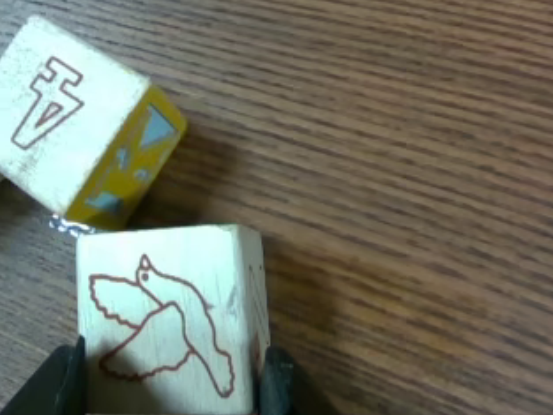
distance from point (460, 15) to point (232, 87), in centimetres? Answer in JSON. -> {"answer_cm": 5}
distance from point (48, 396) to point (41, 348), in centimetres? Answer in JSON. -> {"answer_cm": 6}
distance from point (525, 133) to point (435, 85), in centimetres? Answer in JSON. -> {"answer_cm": 2}
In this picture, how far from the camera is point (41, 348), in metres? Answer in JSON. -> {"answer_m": 0.13}
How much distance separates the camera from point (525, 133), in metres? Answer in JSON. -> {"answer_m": 0.12}
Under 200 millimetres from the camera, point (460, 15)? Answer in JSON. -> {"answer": true}
